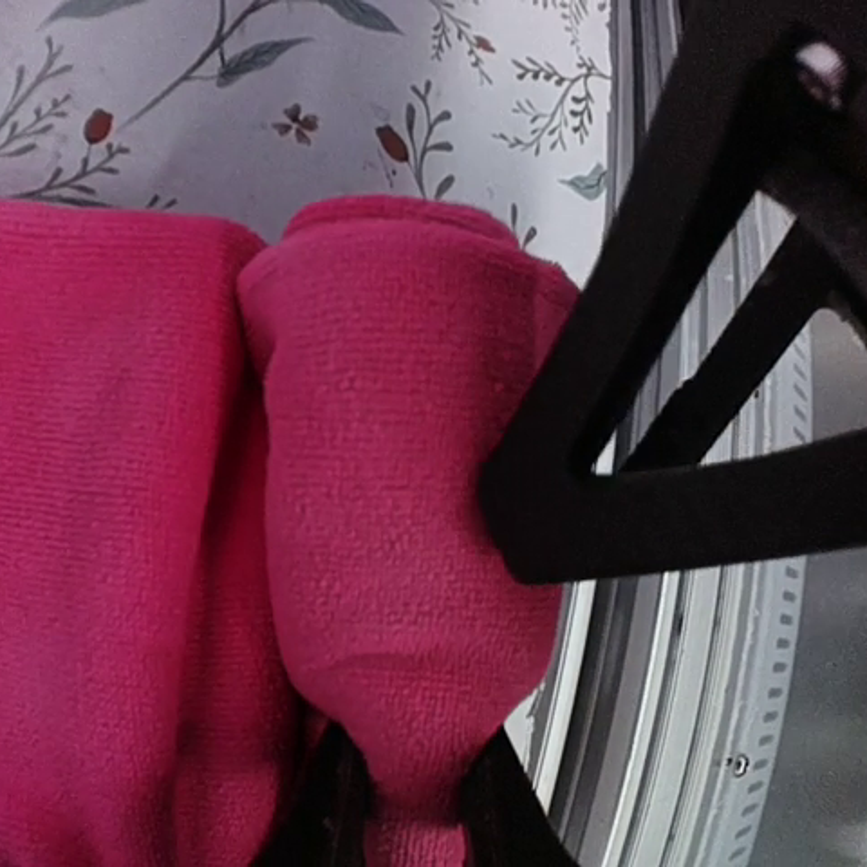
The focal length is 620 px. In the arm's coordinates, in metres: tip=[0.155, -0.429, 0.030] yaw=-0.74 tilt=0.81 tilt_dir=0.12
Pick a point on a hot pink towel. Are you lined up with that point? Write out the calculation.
Hot pink towel: at (65, 694)
Where the gripper would land if lowered straight down: (413, 736)
Offset right in the image ≈ -0.053 m
Offset up in the image ≈ 0.010 m
Image right, in the arm's axes = (cos(yaw), sin(yaw)) = (cos(-0.74), sin(-0.74)) = (0.738, -0.674)
Image up, in the arm's axes = (-sin(yaw), cos(yaw)) = (0.674, 0.738)
Move = offset right · image right + offset up · image up = -0.053 · (0.738, -0.674) + 0.010 · (0.674, 0.738) = (-0.032, 0.043) m
New position = tip + move = (0.155, -0.429) + (-0.032, 0.043) = (0.123, -0.386) m
Length of the move = √((-0.032)² + 0.043²) = 0.054 m
Lined up (within 0.02 m)? 0.054 ≥ 0.02, so no
